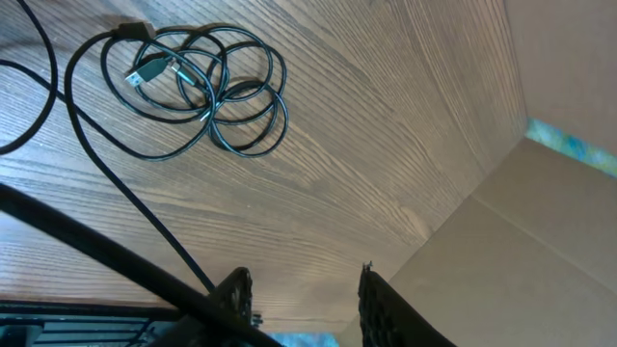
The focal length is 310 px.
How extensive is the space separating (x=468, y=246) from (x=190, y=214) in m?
0.73

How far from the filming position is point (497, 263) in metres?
0.79

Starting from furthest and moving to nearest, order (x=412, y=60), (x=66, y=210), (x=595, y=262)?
(x=595, y=262)
(x=412, y=60)
(x=66, y=210)

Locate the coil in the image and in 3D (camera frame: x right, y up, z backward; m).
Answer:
(193, 87), at (-0.127, 0.095, -0.341)

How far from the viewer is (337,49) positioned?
408 millimetres

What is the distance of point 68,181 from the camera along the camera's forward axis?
12.97 inches

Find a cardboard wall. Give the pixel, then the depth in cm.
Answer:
(540, 240), 75.1 cm

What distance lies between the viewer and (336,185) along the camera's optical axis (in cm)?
56.0

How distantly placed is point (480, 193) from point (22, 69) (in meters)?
0.96

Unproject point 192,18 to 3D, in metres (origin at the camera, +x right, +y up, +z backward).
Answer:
(-0.115, 0.152, -0.305)

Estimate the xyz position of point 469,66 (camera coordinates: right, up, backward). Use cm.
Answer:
(29.2, 19.7, -56.7)

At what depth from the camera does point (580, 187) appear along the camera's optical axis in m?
0.74

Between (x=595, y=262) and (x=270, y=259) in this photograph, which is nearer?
(x=270, y=259)

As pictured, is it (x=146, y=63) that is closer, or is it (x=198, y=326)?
(x=198, y=326)

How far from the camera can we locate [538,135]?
0.83 meters

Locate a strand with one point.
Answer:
(145, 212)

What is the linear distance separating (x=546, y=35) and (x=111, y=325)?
82.3cm

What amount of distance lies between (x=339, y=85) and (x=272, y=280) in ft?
1.30

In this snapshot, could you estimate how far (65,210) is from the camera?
34.4 cm

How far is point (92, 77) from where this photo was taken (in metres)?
0.29
